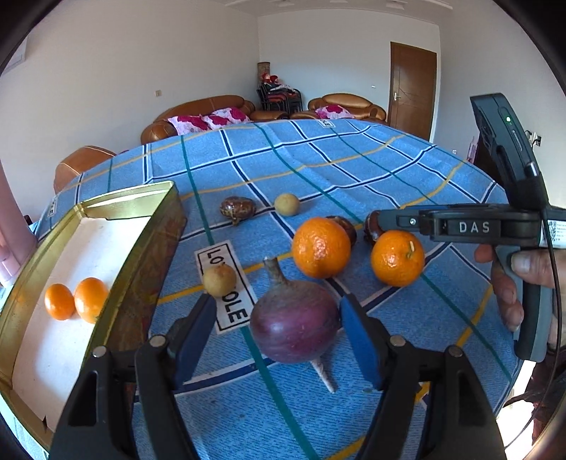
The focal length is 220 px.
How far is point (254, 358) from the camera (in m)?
0.123
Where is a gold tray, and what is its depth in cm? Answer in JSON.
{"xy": [122, 325], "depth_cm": 10.7}
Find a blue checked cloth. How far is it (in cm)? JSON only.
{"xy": [246, 406], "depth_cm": 9.9}
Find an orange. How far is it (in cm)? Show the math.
Pixel: (321, 248)
Edge pixels: (321, 217), (321, 278)
Size in pixels = 278 - 217 = 61 px
Actual size ≈ 4.6 cm
Distance from the camera = focal length × actual size / size in pixels = 220 × 4.6 / 61 = 16.6 cm
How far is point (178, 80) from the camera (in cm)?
208.4
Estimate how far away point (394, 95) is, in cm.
280.3
